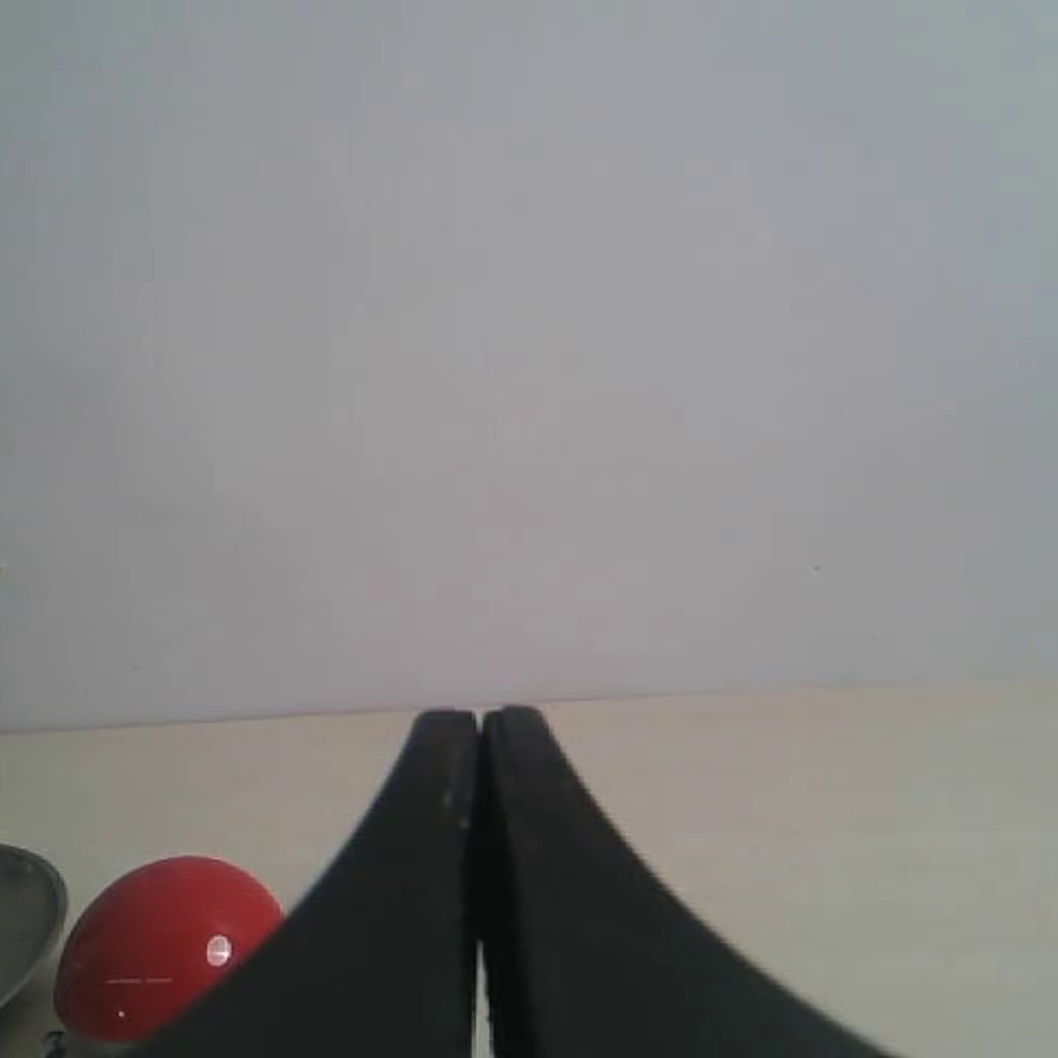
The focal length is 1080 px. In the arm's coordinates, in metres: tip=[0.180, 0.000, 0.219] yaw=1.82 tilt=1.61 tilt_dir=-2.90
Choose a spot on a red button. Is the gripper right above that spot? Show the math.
Red button: at (164, 948)
Going straight down, the gripper lands: below the picture
Gap right in the picture ≈ -0.138 m
Gap up in the picture ≈ 0.236 m
Picture right, in the arm's axes = (cos(yaw), sin(yaw)) = (cos(1.82), sin(1.82)) = (-0.247, 0.969)
Picture up, in the arm's axes = (-sin(yaw), cos(yaw)) = (-0.969, -0.247)
Move = gap right × picture right + gap up × picture up = -0.138 × (-0.247, 0.969) + 0.236 × (-0.969, -0.247) = (-0.195, -0.192) m
Target = tip + move = (0.180, 0.000) + (-0.195, -0.192) = (-0.015, -0.192) m
Distance to move = √((-0.195)² + (-0.192)²) = 0.274 m
Lined up (within 0.02 m)? 0.274 ≥ 0.02, so no
